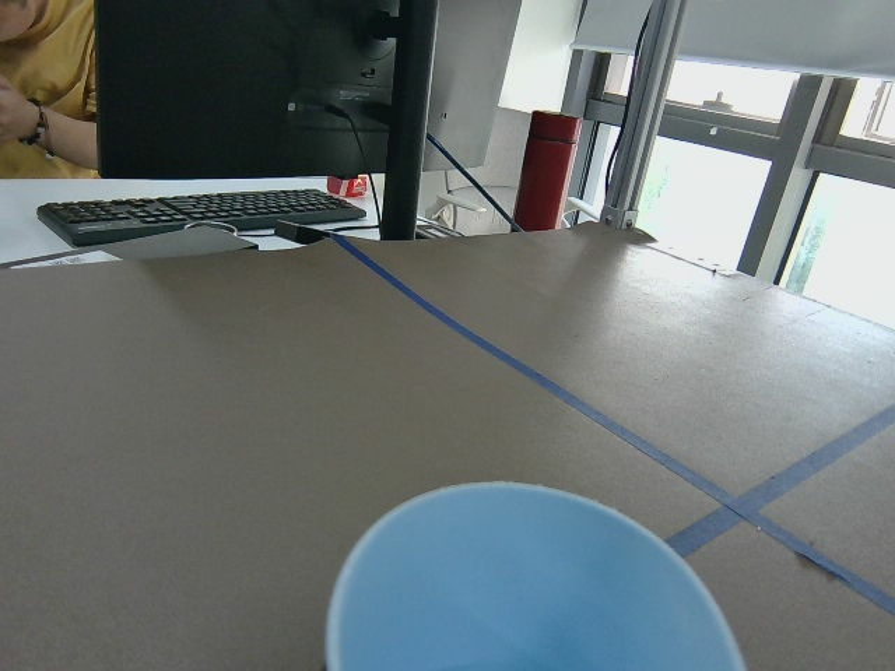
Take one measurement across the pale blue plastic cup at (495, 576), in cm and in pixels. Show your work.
Real span ~ 9.6 cm
Opposite edges: (340, 576), (695, 576)
Span in the image = 695 - 340 = 355 px
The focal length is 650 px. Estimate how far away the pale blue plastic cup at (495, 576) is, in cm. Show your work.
Distance = focal length * real span / span in the image = 650 * 9.6 / 355 = 17.6 cm
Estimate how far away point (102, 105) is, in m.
0.527
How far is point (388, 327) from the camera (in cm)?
44.5
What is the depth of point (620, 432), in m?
0.357
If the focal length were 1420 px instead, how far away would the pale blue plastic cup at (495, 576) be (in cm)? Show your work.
Distance = focal length * real span / span in the image = 1420 * 9.6 / 355 = 38.4 cm
